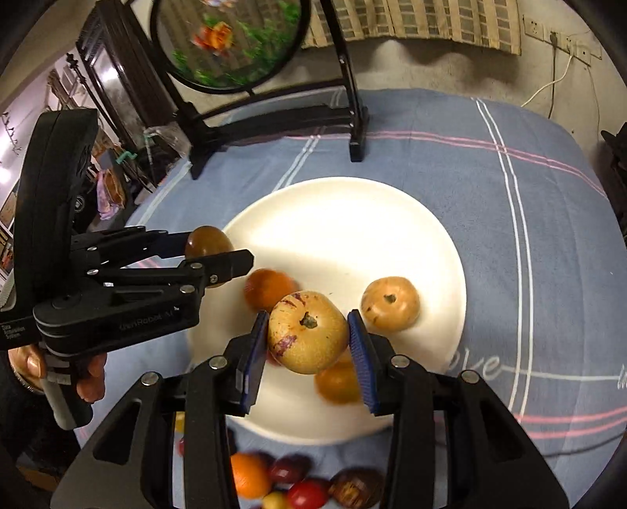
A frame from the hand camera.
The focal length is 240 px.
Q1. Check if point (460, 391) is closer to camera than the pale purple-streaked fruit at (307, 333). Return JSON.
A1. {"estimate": true}

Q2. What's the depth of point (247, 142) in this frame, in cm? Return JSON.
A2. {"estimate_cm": 44.9}

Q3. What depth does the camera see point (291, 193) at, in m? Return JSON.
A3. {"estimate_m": 0.269}

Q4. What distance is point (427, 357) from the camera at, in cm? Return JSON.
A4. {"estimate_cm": 14.9}

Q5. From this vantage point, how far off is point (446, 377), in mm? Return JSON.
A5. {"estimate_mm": 66}

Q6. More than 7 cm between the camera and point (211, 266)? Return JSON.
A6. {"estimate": true}

